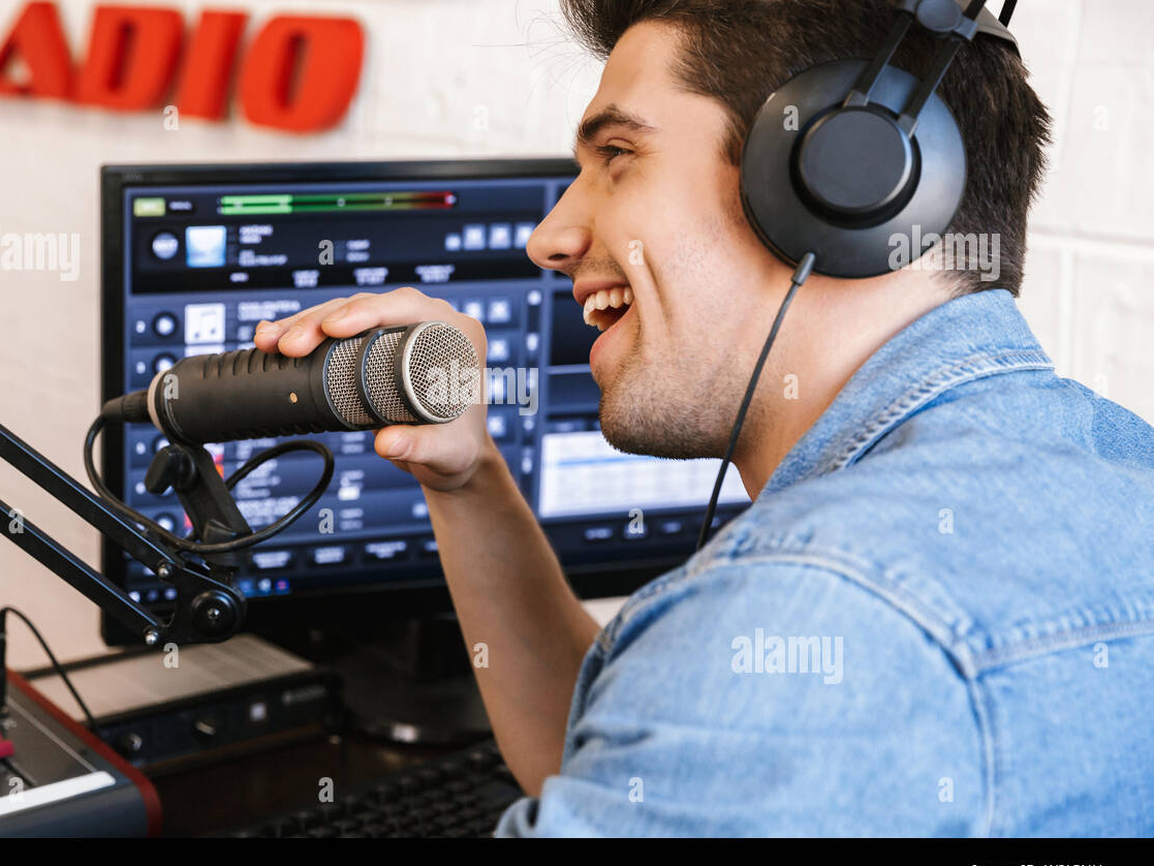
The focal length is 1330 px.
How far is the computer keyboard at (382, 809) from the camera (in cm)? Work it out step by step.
Edges: (237, 836), (496, 751)
Real size ≈ 21.1 cm
Size in pixels = sqrt((496 - 237)^2 + (836 - 751)^2) = 273 px
Depth = focal length * real size / size in pixels = 1330 * 21.1 / 273 = 102.8 cm
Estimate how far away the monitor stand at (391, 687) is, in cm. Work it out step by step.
Edges: (294, 649), (465, 649)
Real size ≈ 16.9 cm
Size in pixels = 465 - 294 = 171 px
Depth = focal length * real size / size in pixels = 1330 * 16.9 / 171 = 131.4 cm
